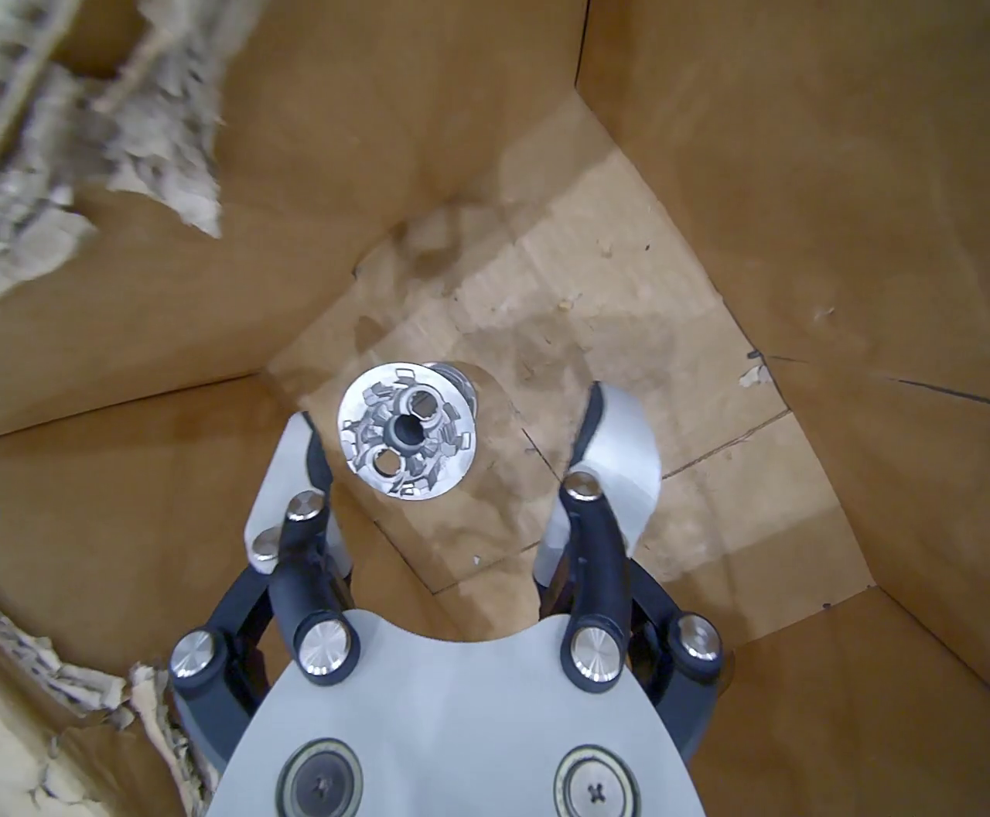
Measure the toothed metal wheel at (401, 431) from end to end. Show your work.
Physical span ~ 5.7 cm
Opposite edges: (339, 431), (475, 431)
Span in the image = 475 - 339 = 136 px
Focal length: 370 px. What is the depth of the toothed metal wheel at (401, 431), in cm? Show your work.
Distance from the camera = focal length * physical span / span in the image = 370 * 5.7 / 136 = 15.5 cm
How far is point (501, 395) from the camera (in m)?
0.19
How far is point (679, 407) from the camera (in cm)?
18.0
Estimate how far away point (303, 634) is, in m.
0.06
